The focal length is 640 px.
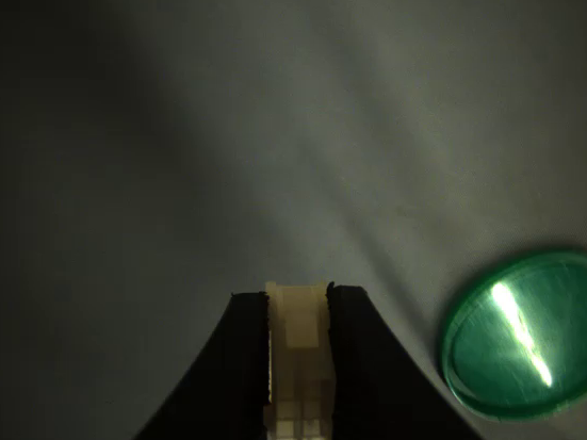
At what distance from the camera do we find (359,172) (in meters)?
0.23

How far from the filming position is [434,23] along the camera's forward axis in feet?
0.69

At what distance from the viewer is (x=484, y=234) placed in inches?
9.50

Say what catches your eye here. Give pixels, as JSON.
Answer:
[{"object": "white terminal", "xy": [300, 377]}]

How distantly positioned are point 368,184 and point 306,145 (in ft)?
0.09

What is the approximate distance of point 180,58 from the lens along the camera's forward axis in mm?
204

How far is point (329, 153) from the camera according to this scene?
22.4 centimetres

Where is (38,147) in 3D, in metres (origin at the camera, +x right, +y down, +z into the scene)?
(-0.081, -0.023, 0.207)

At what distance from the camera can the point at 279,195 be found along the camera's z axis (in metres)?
0.23

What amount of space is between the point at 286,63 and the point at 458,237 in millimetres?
90

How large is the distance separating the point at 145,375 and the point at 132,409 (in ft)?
0.05

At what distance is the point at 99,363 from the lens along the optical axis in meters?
0.24

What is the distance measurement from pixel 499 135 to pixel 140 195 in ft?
0.41

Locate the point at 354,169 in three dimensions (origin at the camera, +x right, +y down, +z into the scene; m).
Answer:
(0.021, -0.018, 0.227)

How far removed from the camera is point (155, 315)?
235 millimetres
